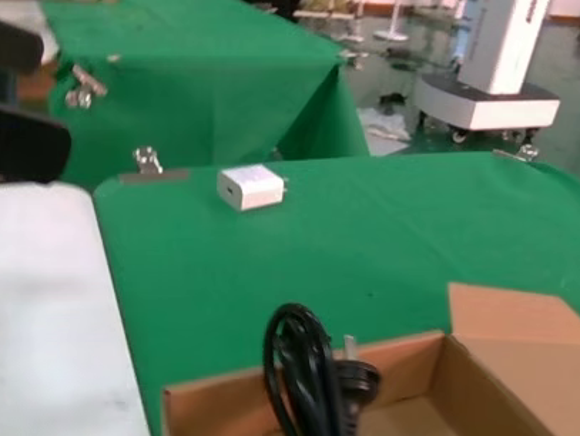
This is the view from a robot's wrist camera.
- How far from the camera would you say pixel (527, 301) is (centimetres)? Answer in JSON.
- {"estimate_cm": 41.9}
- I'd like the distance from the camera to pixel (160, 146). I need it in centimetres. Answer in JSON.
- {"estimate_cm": 110.9}
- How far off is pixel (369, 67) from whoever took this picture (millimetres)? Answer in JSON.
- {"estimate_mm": 4526}
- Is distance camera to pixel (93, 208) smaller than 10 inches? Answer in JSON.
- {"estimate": false}
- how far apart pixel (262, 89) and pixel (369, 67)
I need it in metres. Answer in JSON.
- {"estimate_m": 3.554}
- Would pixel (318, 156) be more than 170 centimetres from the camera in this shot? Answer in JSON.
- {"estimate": false}
